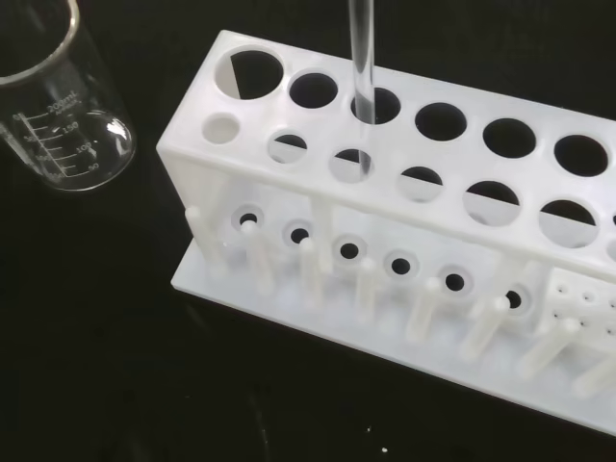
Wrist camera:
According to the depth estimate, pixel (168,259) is 32.1 centimeters from the camera.
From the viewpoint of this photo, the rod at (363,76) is 22.0 centimeters away.
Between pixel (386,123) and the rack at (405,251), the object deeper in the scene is the rack at (405,251).
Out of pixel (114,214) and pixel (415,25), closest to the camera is pixel (114,214).
